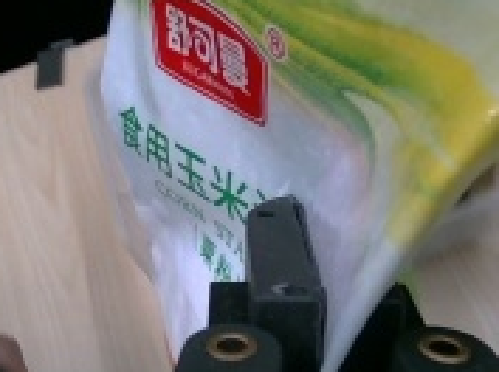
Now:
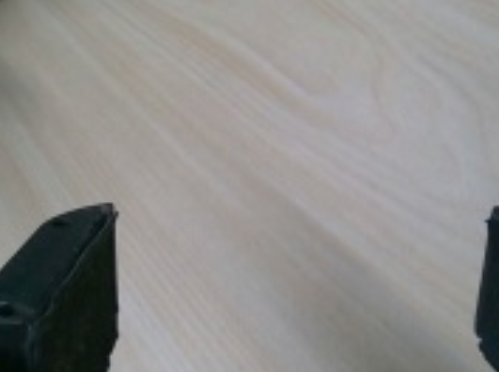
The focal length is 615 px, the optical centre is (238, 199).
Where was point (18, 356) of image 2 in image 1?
on the gripper
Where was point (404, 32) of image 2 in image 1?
out of view
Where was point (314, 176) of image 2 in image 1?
out of view
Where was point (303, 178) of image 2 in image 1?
out of view
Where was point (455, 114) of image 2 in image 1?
out of view
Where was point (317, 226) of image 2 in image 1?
out of view
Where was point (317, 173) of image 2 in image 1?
out of view
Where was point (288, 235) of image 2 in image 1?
out of view
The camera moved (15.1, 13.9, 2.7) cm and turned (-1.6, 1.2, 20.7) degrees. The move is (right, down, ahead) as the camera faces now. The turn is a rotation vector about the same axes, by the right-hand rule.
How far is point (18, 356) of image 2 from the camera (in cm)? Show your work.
In image 1: it moves with the camera, so can't triangulate
Estimated depth ~ 6.6 cm
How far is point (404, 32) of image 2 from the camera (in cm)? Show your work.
In image 1: out of view, so can't triangulate
Estimated depth ~ 20.0 cm
